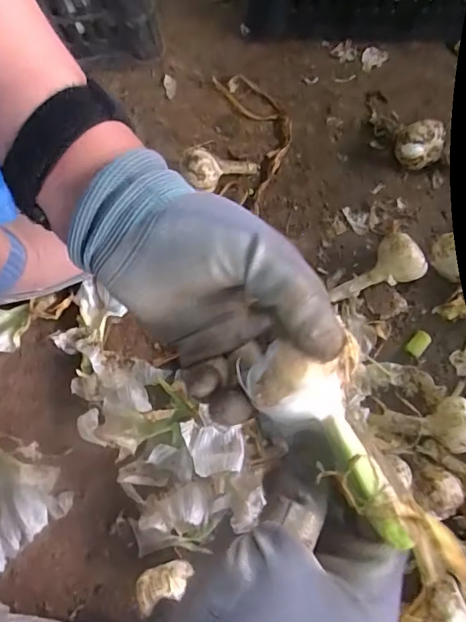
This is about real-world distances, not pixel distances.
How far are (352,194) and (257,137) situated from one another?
0.12 m

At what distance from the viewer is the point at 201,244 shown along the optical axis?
7.66 inches

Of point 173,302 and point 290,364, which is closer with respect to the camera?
point 290,364

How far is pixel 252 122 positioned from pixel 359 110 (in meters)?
0.12

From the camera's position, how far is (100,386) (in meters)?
0.45

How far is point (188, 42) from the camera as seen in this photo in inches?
21.47

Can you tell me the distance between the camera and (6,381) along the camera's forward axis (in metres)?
0.47

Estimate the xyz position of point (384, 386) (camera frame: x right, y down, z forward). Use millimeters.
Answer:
(143, 71, 446)

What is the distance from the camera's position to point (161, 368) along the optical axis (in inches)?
18.48

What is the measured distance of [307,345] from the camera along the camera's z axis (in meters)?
0.19

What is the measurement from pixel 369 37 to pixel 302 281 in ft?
1.53

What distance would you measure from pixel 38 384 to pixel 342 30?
1.626ft

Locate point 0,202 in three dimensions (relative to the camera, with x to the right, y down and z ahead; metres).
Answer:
(-0.107, -0.050, 0.217)

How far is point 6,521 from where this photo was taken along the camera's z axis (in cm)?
42.8

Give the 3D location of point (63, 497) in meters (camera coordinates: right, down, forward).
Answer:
(-0.158, 0.174, 0.441)

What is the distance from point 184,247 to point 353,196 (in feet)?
1.13

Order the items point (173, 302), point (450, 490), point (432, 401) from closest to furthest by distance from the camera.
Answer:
point (173, 302) → point (450, 490) → point (432, 401)

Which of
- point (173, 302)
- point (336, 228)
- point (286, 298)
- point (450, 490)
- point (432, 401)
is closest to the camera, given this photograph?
point (286, 298)

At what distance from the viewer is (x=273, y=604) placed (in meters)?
0.18

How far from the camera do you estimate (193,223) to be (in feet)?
0.66

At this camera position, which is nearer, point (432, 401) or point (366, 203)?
point (432, 401)

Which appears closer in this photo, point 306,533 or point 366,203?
point 306,533

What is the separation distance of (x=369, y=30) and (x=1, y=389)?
54.6 centimetres
